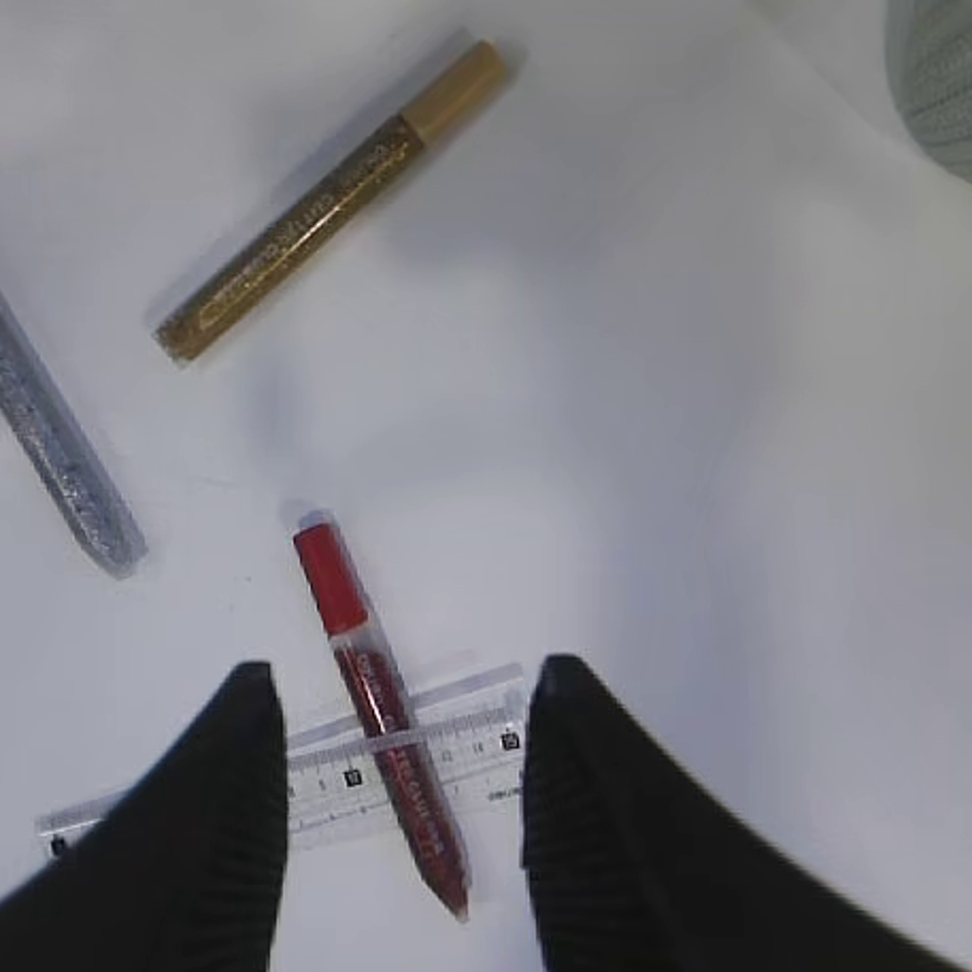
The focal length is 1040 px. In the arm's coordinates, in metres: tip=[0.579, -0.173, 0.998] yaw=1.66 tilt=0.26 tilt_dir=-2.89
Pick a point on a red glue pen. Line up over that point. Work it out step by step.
Red glue pen: pixel (358, 647)
Spot straight below the gripper: (415, 438)
Error right in the image ≈ -0.018 m
Error up in the image ≈ -0.064 m
Image right, in the arm's axes = (cos(yaw), sin(yaw)) = (cos(1.66), sin(1.66)) = (-0.089, 0.996)
Image up, in the arm's axes = (-sin(yaw), cos(yaw)) = (-0.996, -0.089)
Move = error right × image right + error up × image up = -0.018 × (-0.089, 0.996) + (-0.064) × (-0.996, -0.089) = (0.065, -0.012) m
Goal = tip + move = (0.579, -0.173) + (0.065, -0.012) = (0.644, -0.185) m
Length of the move = √(0.065² + (-0.012)²) = 0.066 m
Lined up to begin with (within 0.02 m)? 0.066 ≥ 0.02, so no
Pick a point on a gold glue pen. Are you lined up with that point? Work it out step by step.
Gold glue pen: pixel (468, 84)
Spot straight below the gripper: (415, 438)
Error right in the image ≈ 0.015 m
Error up in the image ≈ 0.103 m
Image right, in the arm's axes = (cos(yaw), sin(yaw)) = (cos(1.66), sin(1.66)) = (-0.089, 0.996)
Image up, in the arm's axes = (-sin(yaw), cos(yaw)) = (-0.996, -0.089)
Move = error right × image right + error up × image up = 0.015 × (-0.089, 0.996) + 0.103 × (-0.996, -0.089) = (-0.104, 0.006) m
Goal = tip + move = (0.579, -0.173) + (-0.104, 0.006) = (0.475, -0.167) m
Length of the move = √((-0.104)² + 0.006²) = 0.104 m
Lined up (within 0.02 m)? 0.104 ≥ 0.02, so no
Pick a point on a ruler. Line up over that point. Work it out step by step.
Ruler: pixel (473, 717)
Spot straight below the gripper: (415, 438)
Error right in the image ≈ 0.017 m
Error up in the image ≈ -0.086 m
Image right, in the arm's axes = (cos(yaw), sin(yaw)) = (cos(1.66), sin(1.66)) = (-0.089, 0.996)
Image up, in the arm's axes = (-sin(yaw), cos(yaw)) = (-0.996, -0.089)
Move = error right × image right + error up × image up = 0.017 × (-0.089, 0.996) + (-0.086) × (-0.996, -0.089) = (0.084, 0.025) m
Goal = tip + move = (0.579, -0.173) + (0.084, 0.025) = (0.663, -0.148) m
Length of the move = √(0.084² + 0.025²) = 0.088 m
Lined up to begin with (within 0.02 m)? 0.088 ≥ 0.02, so no
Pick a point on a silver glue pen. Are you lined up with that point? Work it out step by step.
Silver glue pen: pixel (24, 392)
Spot straight below the gripper: (415, 438)
Error right in the image ≈ -0.118 m
Error up in the image ≈ 0.015 m
Image right, in the arm's axes = (cos(yaw), sin(yaw)) = (cos(1.66), sin(1.66)) = (-0.089, 0.996)
Image up, in the arm's axes = (-sin(yaw), cos(yaw)) = (-0.996, -0.089)
Move = error right × image right + error up × image up = -0.118 × (-0.089, 0.996) + 0.015 × (-0.996, -0.089) = (-0.004, -0.119) m
Goal = tip + move = (0.579, -0.173) + (-0.004, -0.119) = (0.575, -0.292) m
Length of the move = √((-0.004)² + (-0.119)²) = 0.119 m
Lined up (within 0.02 m)? 0.119 ≥ 0.02, so no
